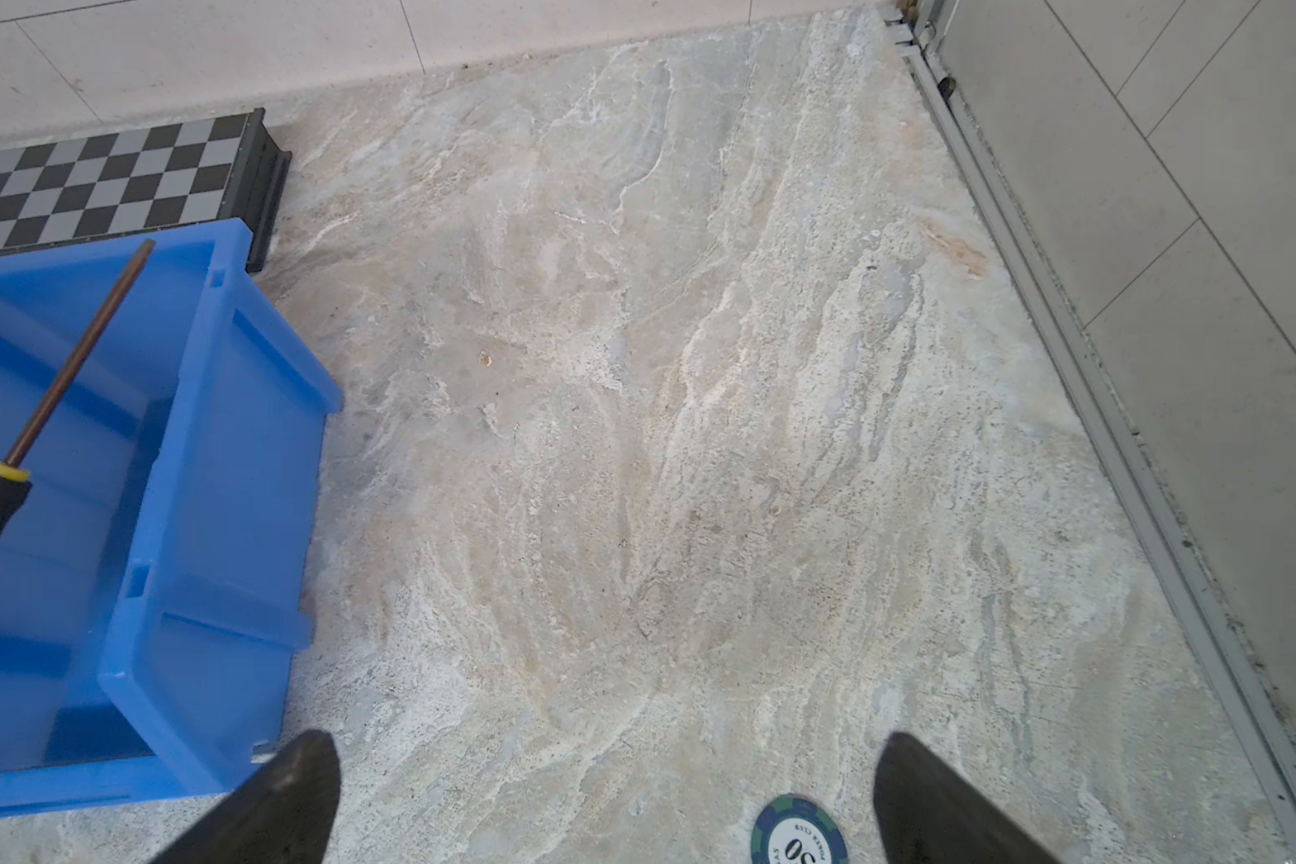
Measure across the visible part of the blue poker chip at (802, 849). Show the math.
Physical size ≈ 4.0 cm
Endpoints: (751, 849), (846, 849)
Apparent size = 846 - 751 = 95 px
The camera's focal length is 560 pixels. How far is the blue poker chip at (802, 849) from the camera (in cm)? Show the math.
Depth = focal length × physical size / apparent size = 560 × 4.0 / 95 = 23.6 cm
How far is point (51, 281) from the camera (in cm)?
29.3
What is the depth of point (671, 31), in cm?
49.7
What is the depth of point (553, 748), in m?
0.266
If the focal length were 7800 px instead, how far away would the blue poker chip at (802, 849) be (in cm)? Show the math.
Depth = focal length × physical size / apparent size = 7800 × 4.0 / 95 = 328.4 cm
